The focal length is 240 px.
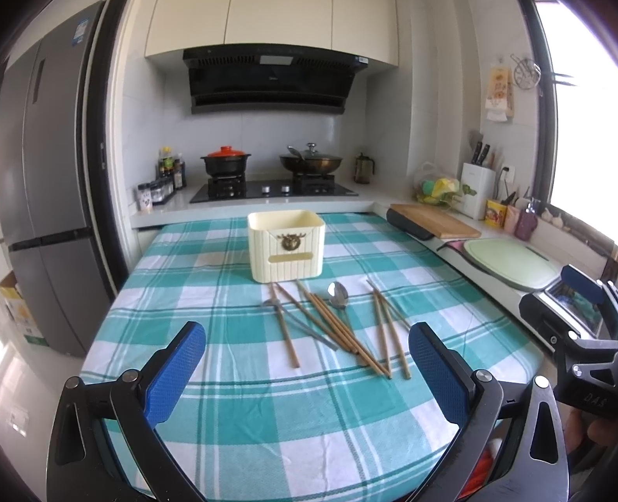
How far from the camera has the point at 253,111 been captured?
1.22m

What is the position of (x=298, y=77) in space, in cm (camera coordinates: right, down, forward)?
(-5.3, -92.5, 104.0)

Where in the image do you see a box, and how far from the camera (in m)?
(286,246), 0.494 m

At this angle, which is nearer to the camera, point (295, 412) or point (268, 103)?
point (295, 412)

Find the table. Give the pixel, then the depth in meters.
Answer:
[238,406], 0.253 meters

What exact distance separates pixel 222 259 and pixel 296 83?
1.04 metres

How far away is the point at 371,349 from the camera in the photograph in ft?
1.18

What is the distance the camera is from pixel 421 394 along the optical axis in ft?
0.89

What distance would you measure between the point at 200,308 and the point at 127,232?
0.61m

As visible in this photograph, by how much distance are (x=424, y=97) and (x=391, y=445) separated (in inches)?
52.57

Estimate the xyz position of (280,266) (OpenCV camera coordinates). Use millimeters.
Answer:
(-61, 32, 512)

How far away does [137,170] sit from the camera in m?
0.81

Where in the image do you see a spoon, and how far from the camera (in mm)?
(339, 295), 466 mm

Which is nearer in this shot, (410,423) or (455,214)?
(410,423)

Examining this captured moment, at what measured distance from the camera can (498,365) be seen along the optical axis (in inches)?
11.52

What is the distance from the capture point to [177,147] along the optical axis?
3.848 feet

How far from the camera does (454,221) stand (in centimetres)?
77.2

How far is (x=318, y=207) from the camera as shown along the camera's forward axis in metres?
0.95

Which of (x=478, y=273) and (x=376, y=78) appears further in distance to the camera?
(x=376, y=78)

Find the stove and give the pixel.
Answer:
[269,188]

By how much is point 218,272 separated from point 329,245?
330mm
